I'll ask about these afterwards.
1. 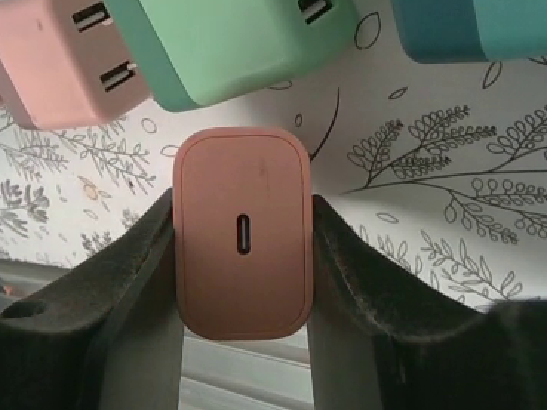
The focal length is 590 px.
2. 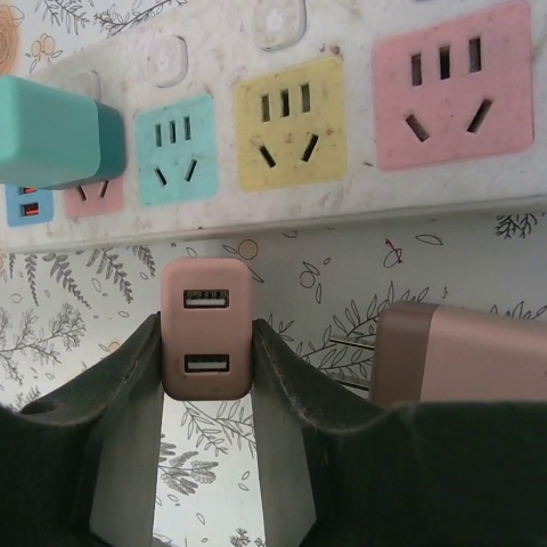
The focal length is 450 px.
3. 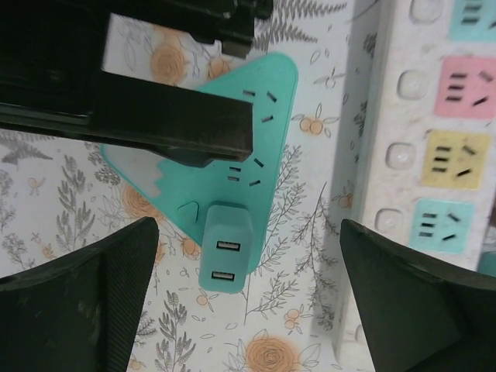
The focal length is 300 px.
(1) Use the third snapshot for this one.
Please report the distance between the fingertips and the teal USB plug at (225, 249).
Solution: 2.2 cm
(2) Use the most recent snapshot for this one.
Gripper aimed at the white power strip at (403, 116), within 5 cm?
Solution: no
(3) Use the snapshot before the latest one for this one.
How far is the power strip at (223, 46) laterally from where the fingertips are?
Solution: 0.4 cm to the right
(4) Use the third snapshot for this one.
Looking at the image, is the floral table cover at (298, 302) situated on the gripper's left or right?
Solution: right
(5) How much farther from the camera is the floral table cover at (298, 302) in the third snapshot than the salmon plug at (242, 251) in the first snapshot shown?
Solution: 13.1 cm
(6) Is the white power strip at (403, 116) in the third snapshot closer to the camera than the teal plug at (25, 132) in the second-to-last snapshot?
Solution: no
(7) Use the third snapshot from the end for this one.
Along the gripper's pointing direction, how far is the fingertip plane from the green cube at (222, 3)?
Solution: 0.9 cm
